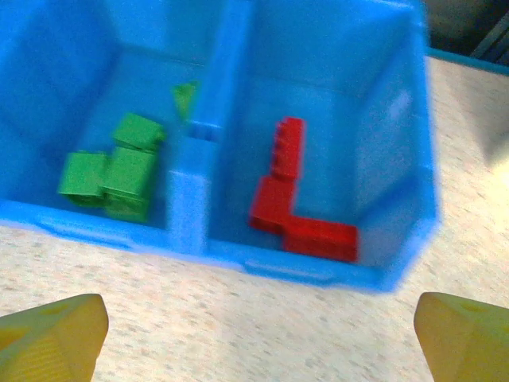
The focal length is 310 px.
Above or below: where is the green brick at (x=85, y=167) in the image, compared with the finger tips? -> Above
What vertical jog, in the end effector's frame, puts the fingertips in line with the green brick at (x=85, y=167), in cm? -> 2.3 centimeters down
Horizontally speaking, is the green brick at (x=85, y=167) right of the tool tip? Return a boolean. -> False
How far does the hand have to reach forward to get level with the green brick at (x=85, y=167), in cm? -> About 17.6 centimeters
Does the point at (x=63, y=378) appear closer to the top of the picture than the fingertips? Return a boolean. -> False
